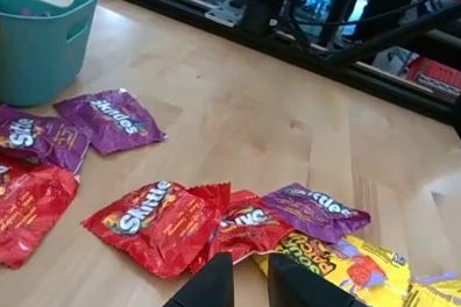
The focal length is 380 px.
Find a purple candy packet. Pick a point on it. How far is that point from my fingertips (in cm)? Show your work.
Where the fingertips would meet: at (252, 273), depth ~ 11.0 cm
Purple candy packet: at (319, 215), depth ~ 28.6 cm
Ahead = object depth - fingertip depth = 28.6 - 11.0 = 17.6 cm
Right of the fingertips ~ 6.7 cm
Down from the fingertips ~ -1.3 cm
Distance = sqrt(ahead**2 + right**2 + down**2) = sqrt(17.6**2 + 6.7**2 + (-1.3)**2) = 18.9 cm
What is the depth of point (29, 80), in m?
0.29
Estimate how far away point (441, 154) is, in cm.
50.0
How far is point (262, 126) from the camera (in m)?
0.41
